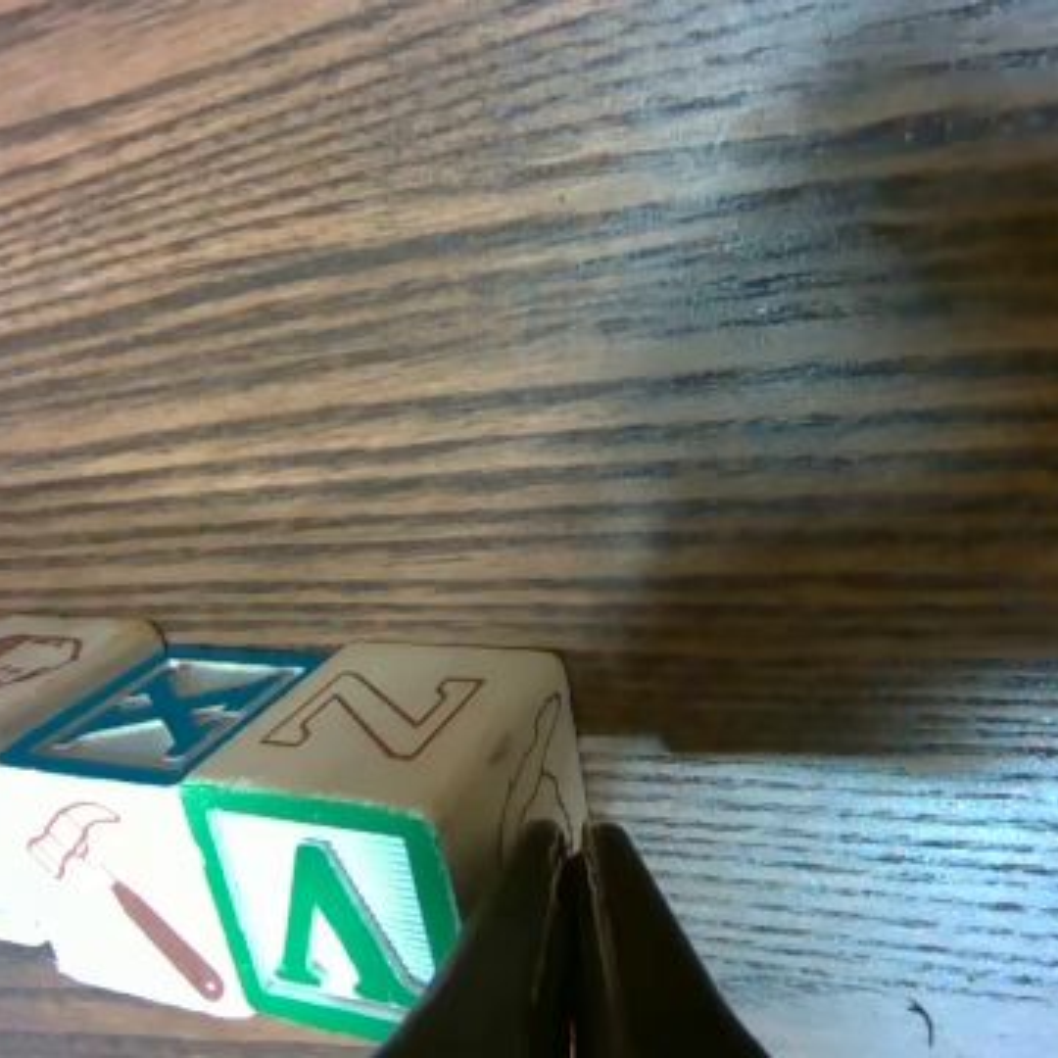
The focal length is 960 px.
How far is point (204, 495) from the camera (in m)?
0.119
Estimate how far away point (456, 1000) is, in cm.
6.0
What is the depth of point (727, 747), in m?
0.104
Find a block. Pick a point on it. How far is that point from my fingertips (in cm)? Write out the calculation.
Where the fingertips would meet: pixel (565, 874), depth ≈ 9.5 cm
Block: pixel (362, 803), depth ≈ 8.6 cm
Forward = object depth - fingertip depth = 8.6 - 9.5 = -0.9 cm
Right of the fingertips ≈ -1.8 cm
Down from the fingertips ≈ -1.0 cm
Straight-line distance = √(forward² + right² + down²) = √((-0.9)² + (-1.8)² + (-1.0)²) = 2.2 cm
